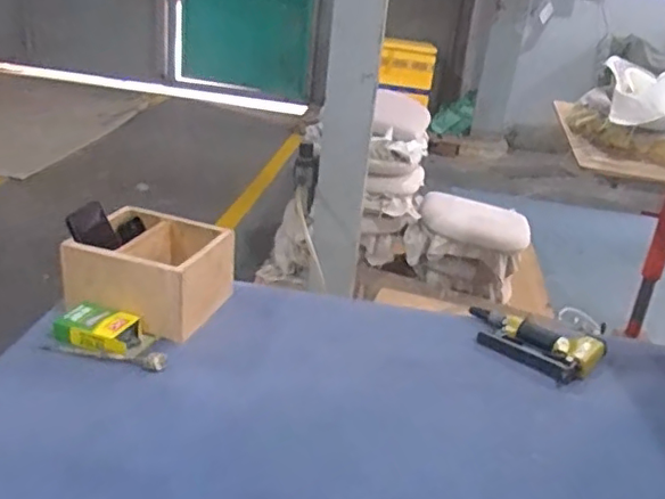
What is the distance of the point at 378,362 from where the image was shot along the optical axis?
108.6 cm

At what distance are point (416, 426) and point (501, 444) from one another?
0.12 metres

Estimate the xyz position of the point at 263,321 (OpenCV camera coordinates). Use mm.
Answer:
(-122, 129, 1177)

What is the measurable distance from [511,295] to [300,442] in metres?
1.77

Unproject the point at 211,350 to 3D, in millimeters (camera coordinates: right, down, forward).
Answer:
(-196, 163, 1078)

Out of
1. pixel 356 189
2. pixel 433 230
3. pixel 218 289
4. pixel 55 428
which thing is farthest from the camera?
pixel 433 230

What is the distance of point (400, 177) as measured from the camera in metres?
2.47

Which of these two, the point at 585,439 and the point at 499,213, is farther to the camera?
the point at 499,213

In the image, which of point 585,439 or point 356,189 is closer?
point 585,439

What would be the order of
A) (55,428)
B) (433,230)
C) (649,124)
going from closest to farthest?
(55,428) < (649,124) < (433,230)

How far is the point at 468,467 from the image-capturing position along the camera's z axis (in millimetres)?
885

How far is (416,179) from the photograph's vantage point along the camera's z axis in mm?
2571

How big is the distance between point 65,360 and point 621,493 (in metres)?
0.81

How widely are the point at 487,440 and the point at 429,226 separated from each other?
1.67 meters

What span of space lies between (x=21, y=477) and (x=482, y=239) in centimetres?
192.7

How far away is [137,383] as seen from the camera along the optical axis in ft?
3.20

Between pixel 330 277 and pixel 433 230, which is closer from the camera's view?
pixel 330 277

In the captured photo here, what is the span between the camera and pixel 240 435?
90.4 centimetres

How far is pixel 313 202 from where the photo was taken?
5.720 ft

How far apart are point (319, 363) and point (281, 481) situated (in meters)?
0.26

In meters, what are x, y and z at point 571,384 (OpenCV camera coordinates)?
(0.399, 0.226, 1.072)

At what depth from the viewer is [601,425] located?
38.70 inches

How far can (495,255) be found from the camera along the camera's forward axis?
2.41 m
